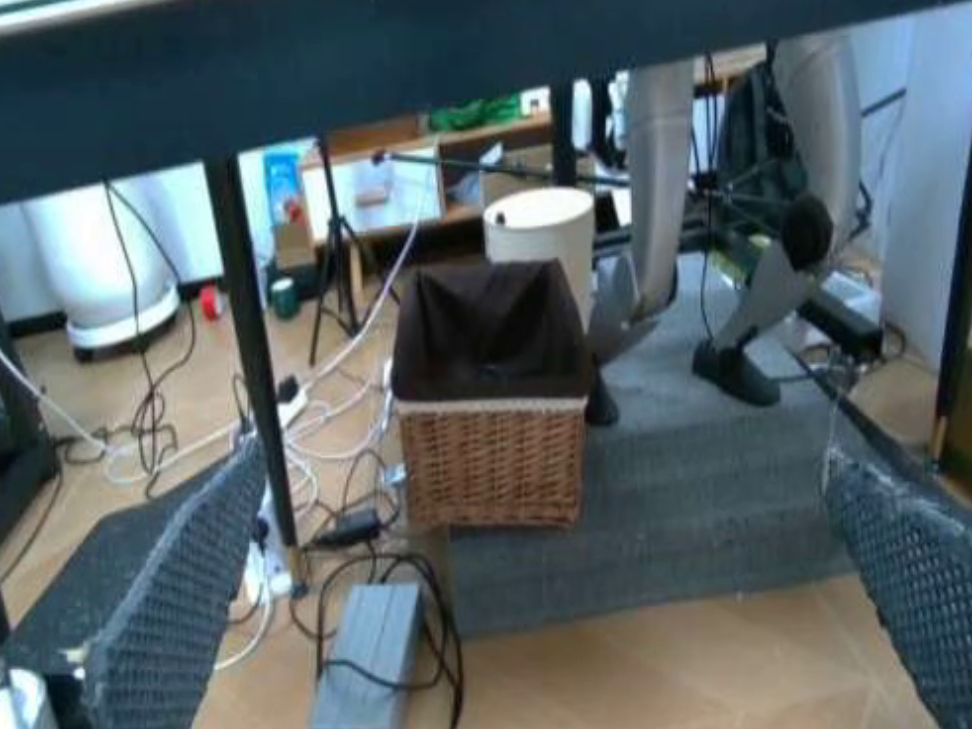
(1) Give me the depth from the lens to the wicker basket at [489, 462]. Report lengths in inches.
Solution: About 40.8 in
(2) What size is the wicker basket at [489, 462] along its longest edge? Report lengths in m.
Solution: About 0.286 m
